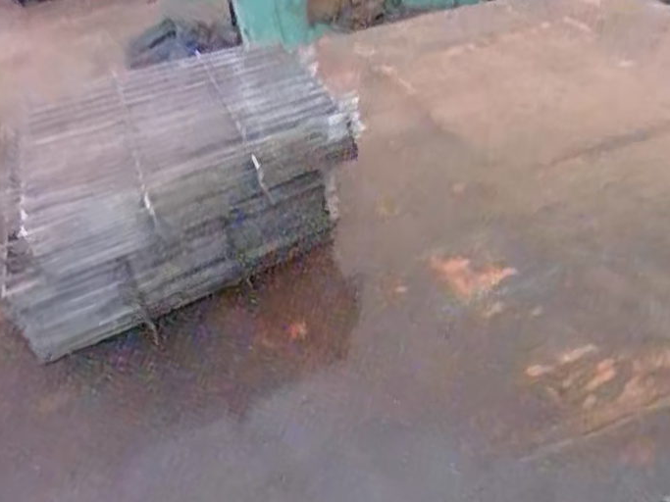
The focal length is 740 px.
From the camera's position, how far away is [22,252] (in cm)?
76.3

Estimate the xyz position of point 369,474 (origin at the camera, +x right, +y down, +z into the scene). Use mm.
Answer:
(29, 191, 632)

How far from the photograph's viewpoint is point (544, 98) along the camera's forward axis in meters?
1.175

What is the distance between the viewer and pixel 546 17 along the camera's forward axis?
4.328ft

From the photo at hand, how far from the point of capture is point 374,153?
101.7cm

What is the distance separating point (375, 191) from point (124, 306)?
1.206ft

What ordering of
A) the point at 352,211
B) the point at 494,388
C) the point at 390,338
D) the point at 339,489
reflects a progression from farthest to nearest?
the point at 352,211
the point at 390,338
the point at 494,388
the point at 339,489

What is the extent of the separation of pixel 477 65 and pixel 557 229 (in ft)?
1.511

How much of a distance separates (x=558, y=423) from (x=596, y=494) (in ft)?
0.252

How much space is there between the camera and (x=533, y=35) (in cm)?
132.8

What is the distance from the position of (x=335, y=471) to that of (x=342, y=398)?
0.280 feet

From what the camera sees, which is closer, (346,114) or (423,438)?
(423,438)

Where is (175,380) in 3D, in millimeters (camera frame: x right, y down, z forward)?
(-161, 131, 753)

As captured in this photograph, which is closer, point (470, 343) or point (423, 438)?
point (423, 438)

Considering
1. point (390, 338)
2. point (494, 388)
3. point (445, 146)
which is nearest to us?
point (494, 388)

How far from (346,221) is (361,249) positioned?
60mm

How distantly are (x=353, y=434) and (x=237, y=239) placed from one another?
0.791ft

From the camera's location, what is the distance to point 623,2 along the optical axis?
1.237 metres

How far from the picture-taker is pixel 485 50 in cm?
122.8

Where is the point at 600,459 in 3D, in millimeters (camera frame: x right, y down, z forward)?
(219, 172, 599)

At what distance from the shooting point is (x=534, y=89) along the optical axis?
1196 millimetres

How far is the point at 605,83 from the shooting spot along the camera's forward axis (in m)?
1.136

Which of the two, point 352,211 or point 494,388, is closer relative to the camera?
point 494,388
